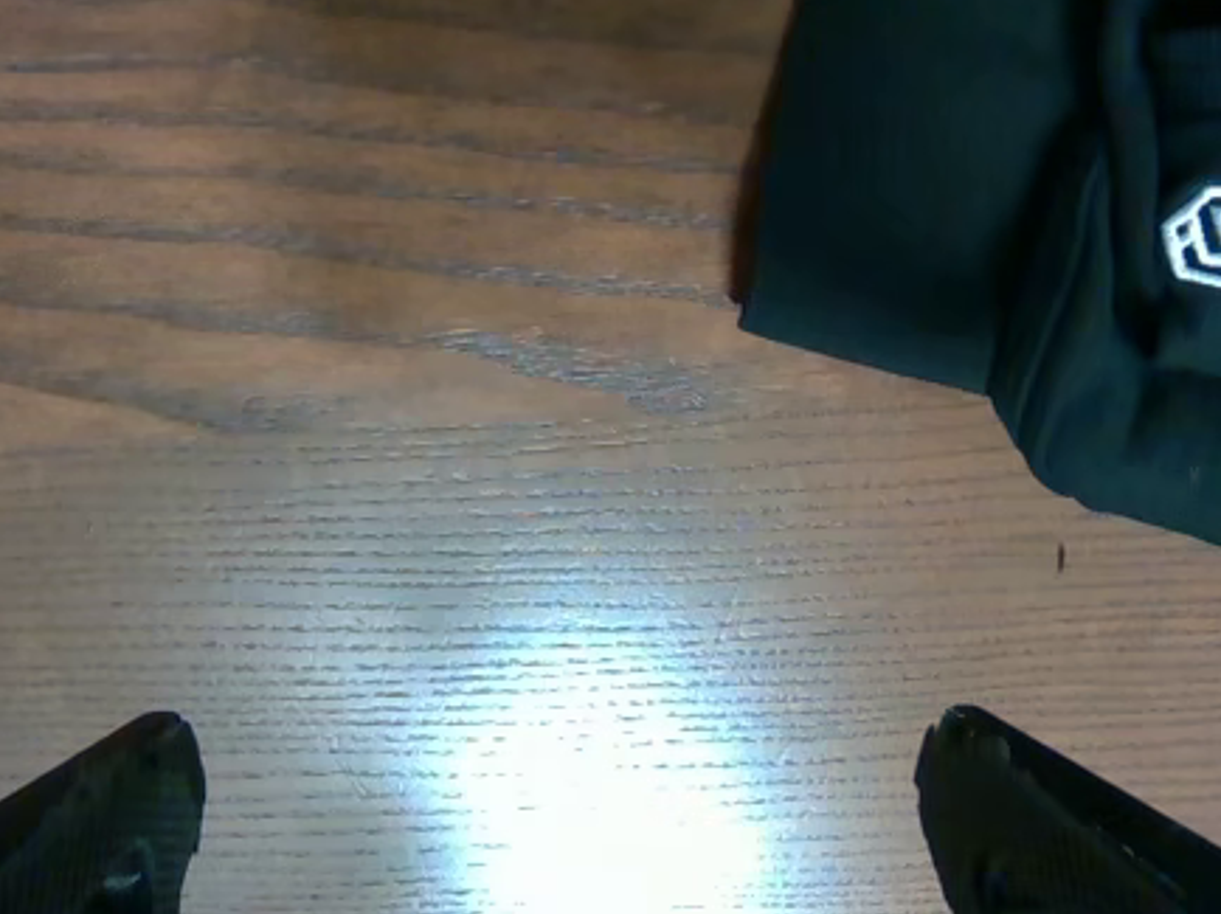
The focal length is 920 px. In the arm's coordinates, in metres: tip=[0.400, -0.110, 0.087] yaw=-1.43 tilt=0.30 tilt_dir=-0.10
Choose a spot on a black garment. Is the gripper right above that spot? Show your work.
Black garment: at (1047, 80)
Where the gripper would land: (525, 518)
Error right in the picture ≈ 0.098 m
Error up in the picture ≈ 0.088 m
Picture right, in the arm's axes = (cos(yaw), sin(yaw)) = (cos(-1.43), sin(-1.43)) = (0.140, -0.990)
Picture up, in the arm's axes = (-sin(yaw), cos(yaw)) = (0.990, 0.140)
Move = error right * picture right + error up * picture up = 0.098 * (0.140, -0.990) + 0.088 * (0.990, 0.140) = (0.101, -0.085) m
Goal = tip + move = (0.400, -0.110) + (0.101, -0.085) = (0.501, -0.195) m
Length of the move = sqrt(0.101^2 + (-0.085)^2) = 0.132 m
Lined up (within 0.02 m)? 0.132 >= 0.02, so no
